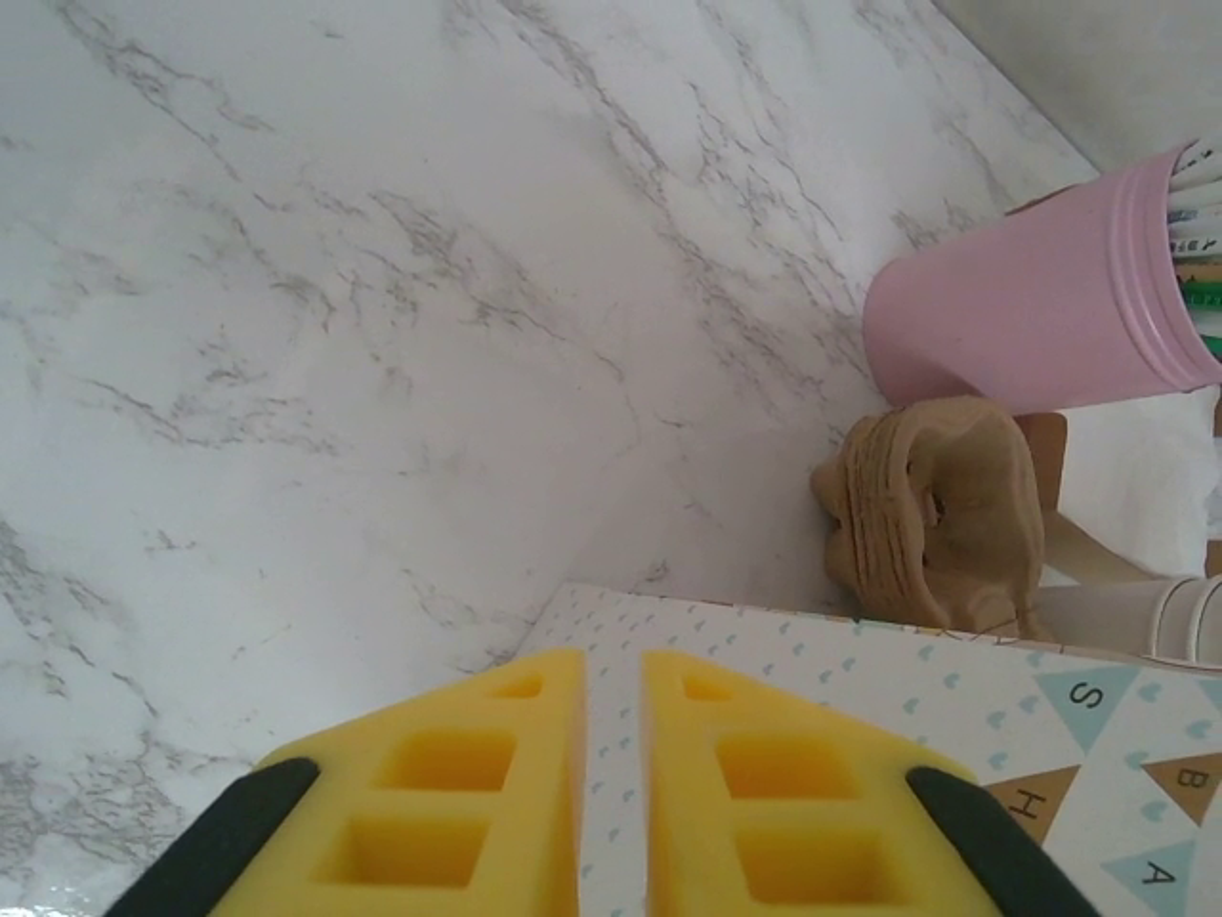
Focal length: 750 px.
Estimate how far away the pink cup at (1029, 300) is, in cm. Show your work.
Real size ≈ 15.1 cm
Opposite edges: (865, 333), (1172, 272)
Apparent size = √((1172 − 865)² + (333 − 272)²) = 313 px
Depth = focal length × real size ÷ apparent size = 750 × 15.1 ÷ 313 = 36.2 cm
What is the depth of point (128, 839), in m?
0.239
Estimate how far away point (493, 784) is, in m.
0.071
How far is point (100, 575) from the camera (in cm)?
24.3
